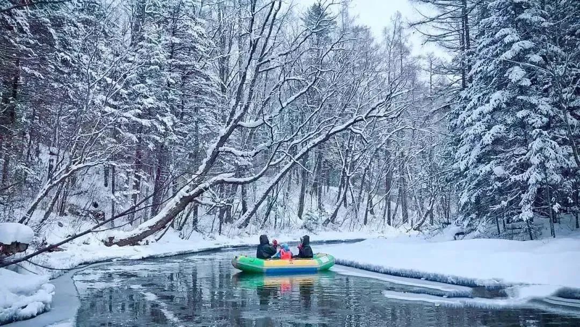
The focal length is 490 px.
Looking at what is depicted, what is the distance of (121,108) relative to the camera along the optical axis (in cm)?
2347

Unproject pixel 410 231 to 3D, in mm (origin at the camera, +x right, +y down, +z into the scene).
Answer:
(9214, 5192, 37594)

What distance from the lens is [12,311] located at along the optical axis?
848 centimetres

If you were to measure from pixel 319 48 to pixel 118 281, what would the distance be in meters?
13.7

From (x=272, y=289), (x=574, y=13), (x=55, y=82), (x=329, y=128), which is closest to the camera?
(x=272, y=289)

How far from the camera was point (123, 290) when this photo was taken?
492 inches

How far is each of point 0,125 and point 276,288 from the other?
29.5ft

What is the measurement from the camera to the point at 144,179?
1157 inches

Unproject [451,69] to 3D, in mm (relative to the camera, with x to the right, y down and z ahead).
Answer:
(7483, -4331, 22734)

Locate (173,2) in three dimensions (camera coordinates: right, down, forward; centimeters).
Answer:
(-652, -895, 2745)

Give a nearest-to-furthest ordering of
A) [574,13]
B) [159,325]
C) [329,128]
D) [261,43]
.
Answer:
1. [159,325]
2. [574,13]
3. [329,128]
4. [261,43]

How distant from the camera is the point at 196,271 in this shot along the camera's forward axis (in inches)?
647

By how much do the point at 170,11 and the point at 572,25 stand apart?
1979 centimetres

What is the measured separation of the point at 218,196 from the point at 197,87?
21.1 ft

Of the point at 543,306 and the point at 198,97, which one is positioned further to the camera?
the point at 198,97

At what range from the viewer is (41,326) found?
27.4 feet

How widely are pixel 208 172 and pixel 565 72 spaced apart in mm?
15879

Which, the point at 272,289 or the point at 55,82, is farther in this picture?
the point at 55,82

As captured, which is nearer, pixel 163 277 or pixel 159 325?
pixel 159 325

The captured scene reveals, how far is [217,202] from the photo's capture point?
944 inches

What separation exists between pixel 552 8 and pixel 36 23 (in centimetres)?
1961

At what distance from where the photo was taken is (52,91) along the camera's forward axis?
2034cm

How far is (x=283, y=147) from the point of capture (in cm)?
2812
